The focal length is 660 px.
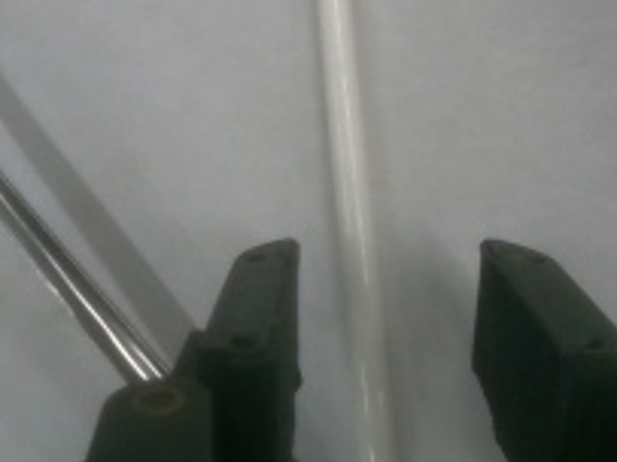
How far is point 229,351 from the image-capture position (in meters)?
0.071

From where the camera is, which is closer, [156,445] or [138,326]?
[156,445]

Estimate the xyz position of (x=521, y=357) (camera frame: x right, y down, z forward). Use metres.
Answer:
(0.026, 0.015, 0.079)

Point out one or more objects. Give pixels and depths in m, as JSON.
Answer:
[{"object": "thin white straw", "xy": [341, 110], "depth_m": 0.123}]

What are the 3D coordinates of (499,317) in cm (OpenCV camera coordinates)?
(2.5, 1.1, 8.6)

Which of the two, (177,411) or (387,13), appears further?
(387,13)

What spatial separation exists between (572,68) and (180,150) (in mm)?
74

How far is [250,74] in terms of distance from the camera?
0.124 metres

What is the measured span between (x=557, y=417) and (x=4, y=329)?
0.342ft

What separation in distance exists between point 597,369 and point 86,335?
3.73 inches

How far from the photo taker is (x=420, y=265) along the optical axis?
12.2 cm

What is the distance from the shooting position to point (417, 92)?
0.400 ft

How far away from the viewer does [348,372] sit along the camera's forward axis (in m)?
0.124

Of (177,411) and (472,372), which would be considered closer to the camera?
(177,411)

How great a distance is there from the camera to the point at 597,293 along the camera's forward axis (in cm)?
12.0

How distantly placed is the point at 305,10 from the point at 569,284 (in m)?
0.071

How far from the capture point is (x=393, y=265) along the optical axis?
0.123 metres

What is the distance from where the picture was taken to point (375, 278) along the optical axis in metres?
0.123
